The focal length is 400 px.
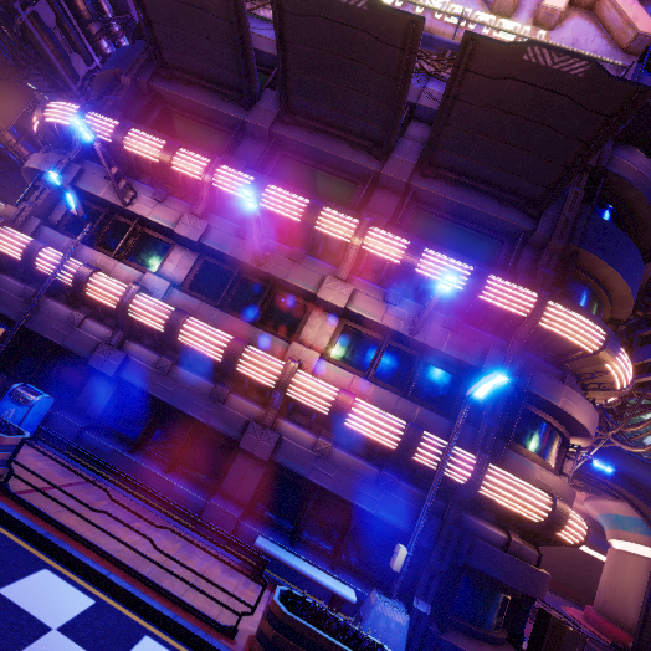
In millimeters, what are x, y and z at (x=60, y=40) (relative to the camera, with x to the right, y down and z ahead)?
(-13532, -14498, 19623)

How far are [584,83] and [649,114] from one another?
4.76 metres

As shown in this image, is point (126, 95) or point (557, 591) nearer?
point (126, 95)

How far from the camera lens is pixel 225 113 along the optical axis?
45.2 ft

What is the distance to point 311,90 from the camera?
12404 millimetres

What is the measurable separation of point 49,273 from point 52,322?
144cm

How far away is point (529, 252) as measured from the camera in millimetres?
12695

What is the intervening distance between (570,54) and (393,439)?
919 cm

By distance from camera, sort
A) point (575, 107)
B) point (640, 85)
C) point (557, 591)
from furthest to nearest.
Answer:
point (557, 591), point (575, 107), point (640, 85)

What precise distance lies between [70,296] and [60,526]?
7.66 m

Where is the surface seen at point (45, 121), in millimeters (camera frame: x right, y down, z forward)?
(-9721, -7067, 13291)

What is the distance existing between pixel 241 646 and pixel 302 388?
5.35 meters

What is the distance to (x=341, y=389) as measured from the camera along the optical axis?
33.3 feet

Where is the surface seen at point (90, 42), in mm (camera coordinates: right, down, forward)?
(-13177, -15758, 21613)

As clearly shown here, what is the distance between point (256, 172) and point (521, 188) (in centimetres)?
819

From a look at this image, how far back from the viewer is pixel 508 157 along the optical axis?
11.6 m

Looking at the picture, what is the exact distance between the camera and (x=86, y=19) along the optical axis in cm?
2056

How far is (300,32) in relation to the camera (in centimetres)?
1085

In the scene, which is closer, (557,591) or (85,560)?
(85,560)

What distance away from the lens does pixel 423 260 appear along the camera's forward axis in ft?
36.8

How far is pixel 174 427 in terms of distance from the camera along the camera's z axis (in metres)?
11.3

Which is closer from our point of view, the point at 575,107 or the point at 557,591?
the point at 575,107

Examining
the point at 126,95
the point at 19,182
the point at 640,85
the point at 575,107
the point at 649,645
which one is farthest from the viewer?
the point at 19,182
